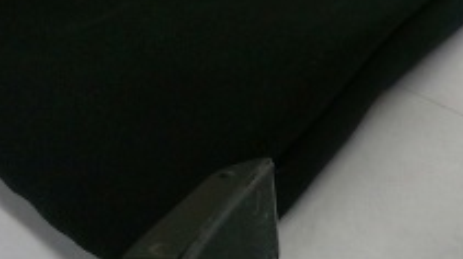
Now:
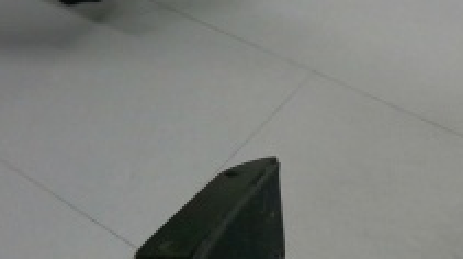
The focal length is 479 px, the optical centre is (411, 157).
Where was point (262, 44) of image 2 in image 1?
hidden
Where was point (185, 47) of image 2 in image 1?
hidden
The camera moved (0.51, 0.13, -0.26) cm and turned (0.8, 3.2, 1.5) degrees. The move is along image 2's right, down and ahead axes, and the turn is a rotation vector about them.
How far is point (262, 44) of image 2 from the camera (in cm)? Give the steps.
Same point in image 1: hidden, so can't triangulate
Depth ≈ 20.5 cm
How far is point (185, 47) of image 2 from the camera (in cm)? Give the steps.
Same point in image 1: hidden, so can't triangulate
Depth ≈ 20.3 cm
